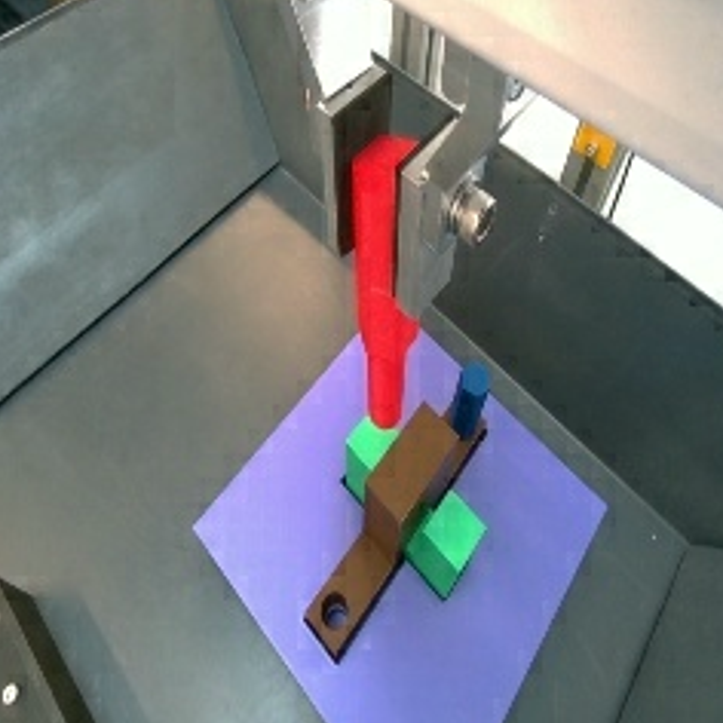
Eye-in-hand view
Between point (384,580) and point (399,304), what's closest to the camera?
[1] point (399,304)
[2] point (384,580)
1
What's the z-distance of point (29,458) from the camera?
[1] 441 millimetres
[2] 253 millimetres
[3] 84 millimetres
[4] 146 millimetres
1
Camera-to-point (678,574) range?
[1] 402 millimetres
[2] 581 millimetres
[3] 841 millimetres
1
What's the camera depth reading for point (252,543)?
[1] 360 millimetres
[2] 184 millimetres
1
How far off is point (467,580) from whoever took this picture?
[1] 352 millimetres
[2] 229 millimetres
1
